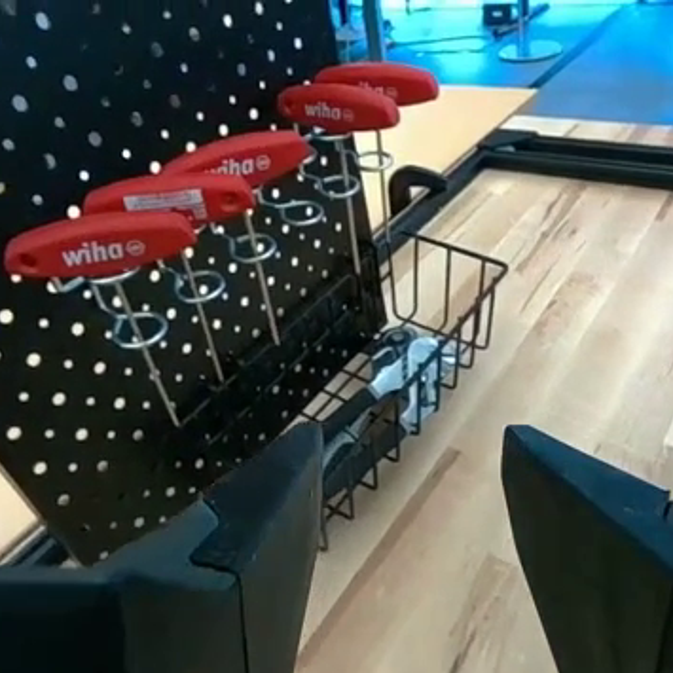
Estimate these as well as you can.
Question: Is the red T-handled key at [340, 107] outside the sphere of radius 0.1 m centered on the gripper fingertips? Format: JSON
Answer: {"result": true}

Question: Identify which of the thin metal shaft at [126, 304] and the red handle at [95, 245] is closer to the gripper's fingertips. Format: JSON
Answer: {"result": "red handle"}

